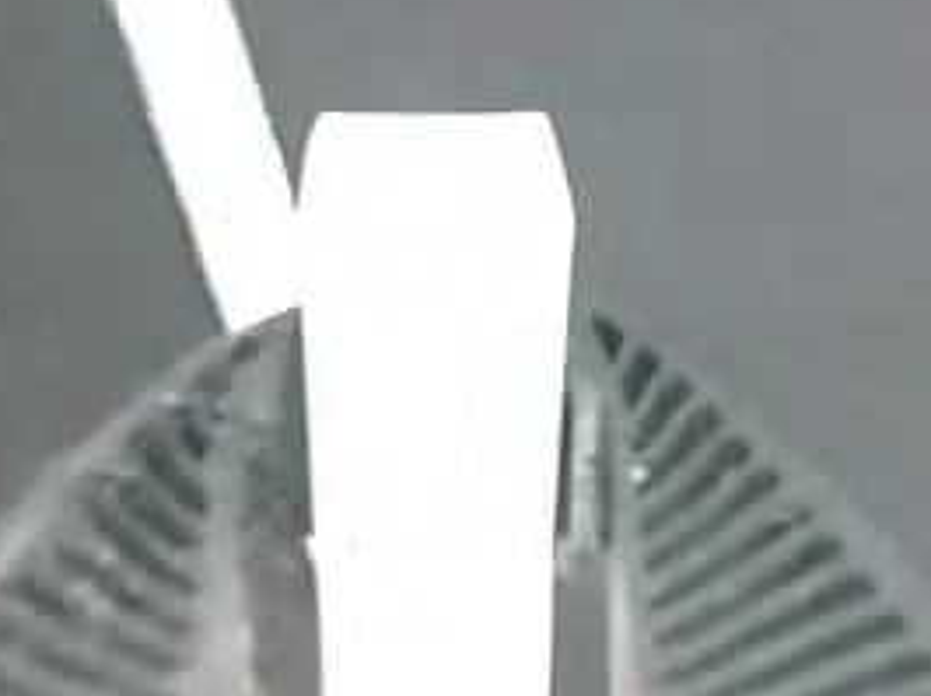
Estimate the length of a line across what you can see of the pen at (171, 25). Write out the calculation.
Real size ≈ 1.7 cm
Edges: (123, 42), (232, 4)
Size in pixels = √((232 − 123)² + (42 − 4)²) = 115 px
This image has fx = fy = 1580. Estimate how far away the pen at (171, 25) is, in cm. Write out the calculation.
Depth = focal length × real size / size in pixels = 1580 × 1.7 / 115 = 23.4 cm
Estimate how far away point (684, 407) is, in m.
0.118
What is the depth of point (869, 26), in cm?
28.8
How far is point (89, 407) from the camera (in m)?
0.228
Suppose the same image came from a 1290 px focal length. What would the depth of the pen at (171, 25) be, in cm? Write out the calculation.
Depth = focal length × real size / size in pixels = 1290 × 1.7 / 115 = 19.1 cm
